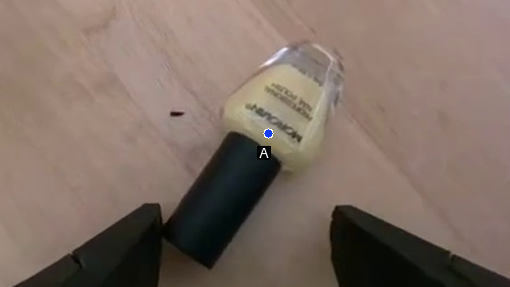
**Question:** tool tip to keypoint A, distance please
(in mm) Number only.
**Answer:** 25

